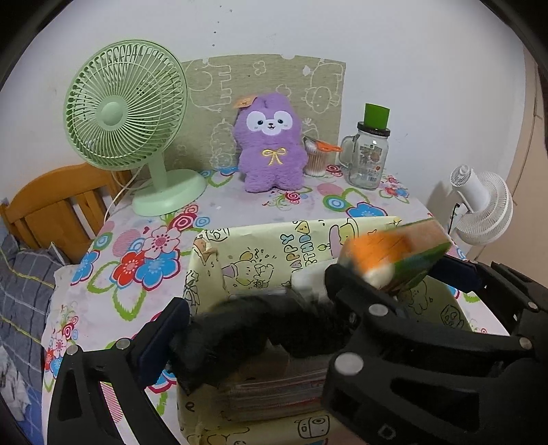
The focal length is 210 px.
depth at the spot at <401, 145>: 50.3 centimetres
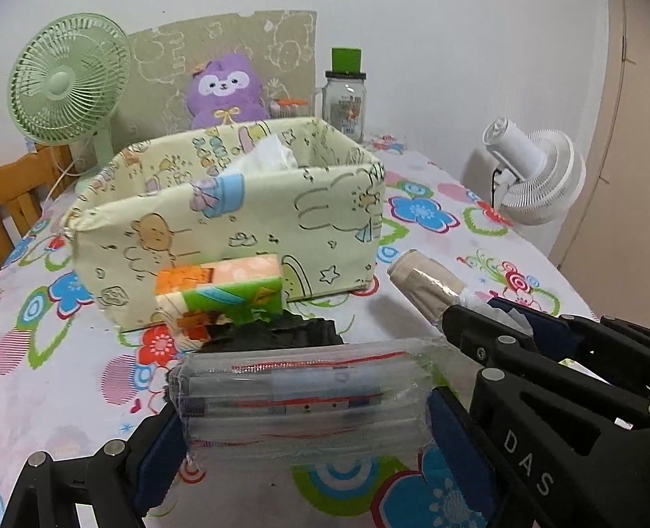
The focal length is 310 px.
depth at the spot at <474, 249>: 28.3 centimetres
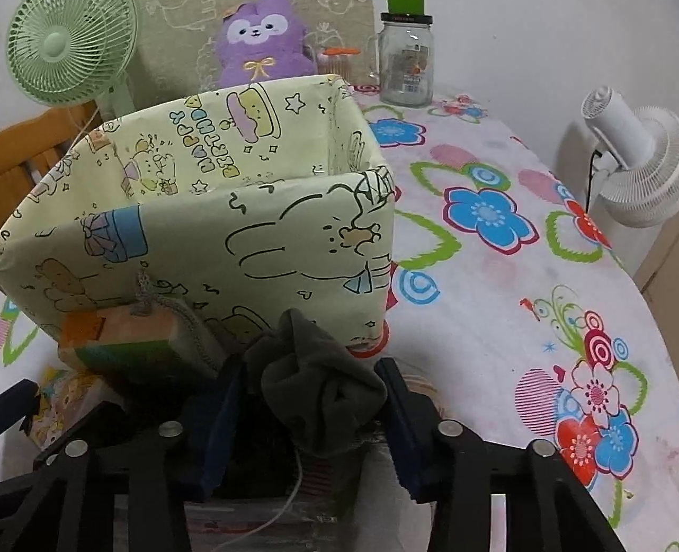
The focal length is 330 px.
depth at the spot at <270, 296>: 12.4 centimetres
